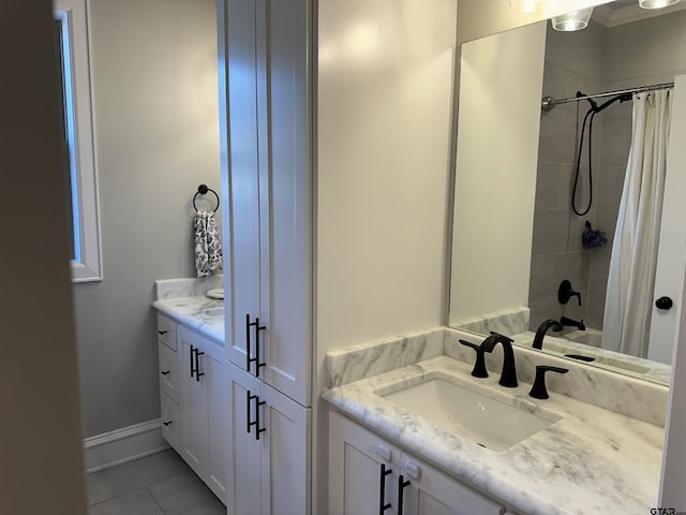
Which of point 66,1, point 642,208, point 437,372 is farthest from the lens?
point 66,1

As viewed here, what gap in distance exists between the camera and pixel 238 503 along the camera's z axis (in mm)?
1929

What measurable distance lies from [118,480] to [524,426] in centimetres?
222

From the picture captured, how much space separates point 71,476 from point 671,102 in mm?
1572

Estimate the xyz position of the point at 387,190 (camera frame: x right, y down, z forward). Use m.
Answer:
(0.15, -0.23, 1.55)

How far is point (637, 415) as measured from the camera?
1284mm

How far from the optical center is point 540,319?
1.63 meters

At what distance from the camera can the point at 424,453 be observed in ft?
3.74

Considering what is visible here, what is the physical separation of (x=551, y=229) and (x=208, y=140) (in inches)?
82.0

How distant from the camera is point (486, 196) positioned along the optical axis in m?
1.76

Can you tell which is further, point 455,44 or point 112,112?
point 112,112

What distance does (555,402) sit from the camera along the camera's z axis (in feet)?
4.58

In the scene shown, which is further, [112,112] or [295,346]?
[112,112]

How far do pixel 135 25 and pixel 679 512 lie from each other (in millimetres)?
2990

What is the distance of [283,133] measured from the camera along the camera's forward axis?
4.80 ft

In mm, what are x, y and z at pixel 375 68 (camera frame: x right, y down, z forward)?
(106, -611, 1471)

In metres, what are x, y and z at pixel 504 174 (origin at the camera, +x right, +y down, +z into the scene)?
(0.62, -0.32, 1.75)

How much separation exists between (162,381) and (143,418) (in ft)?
0.86

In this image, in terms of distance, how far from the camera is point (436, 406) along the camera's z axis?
1.58m

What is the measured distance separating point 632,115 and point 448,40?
0.69 metres

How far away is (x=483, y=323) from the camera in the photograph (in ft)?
5.79

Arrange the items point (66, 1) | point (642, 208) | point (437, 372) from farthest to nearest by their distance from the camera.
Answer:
1. point (66, 1)
2. point (437, 372)
3. point (642, 208)

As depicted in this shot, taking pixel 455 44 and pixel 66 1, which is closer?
pixel 455 44
